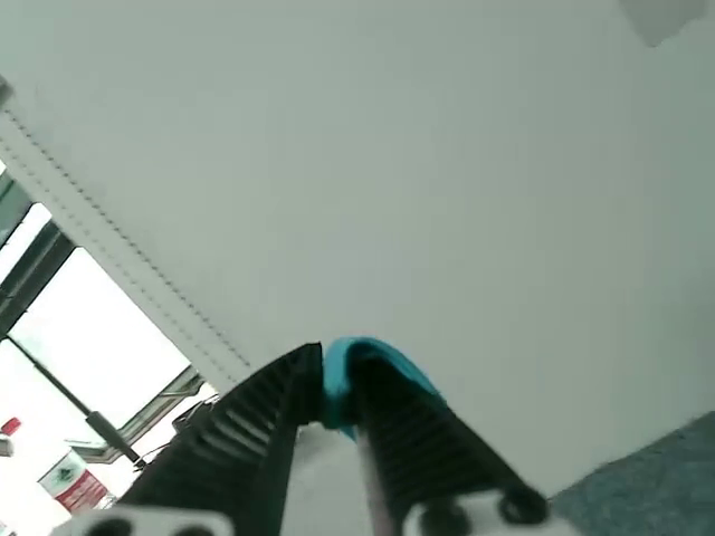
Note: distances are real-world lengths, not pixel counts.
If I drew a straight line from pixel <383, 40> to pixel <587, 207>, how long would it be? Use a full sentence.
The direct distance between pixel <383, 40> and pixel <587, 207> works out to 25.4 centimeters.

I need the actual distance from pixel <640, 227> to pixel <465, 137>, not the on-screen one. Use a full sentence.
The real-world distance between pixel <640, 227> and pixel <465, 137> is approximately 19.1 centimeters.

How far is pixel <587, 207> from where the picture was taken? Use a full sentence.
The camera sees pixel <587, 207> at a depth of 49.6 centimeters.

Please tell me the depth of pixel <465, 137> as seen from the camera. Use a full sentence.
The camera is separated from pixel <465, 137> by 49.8 centimeters.

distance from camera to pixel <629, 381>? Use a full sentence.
Relative to the camera, pixel <629, 381> sits at a depth of 53.7 centimeters.

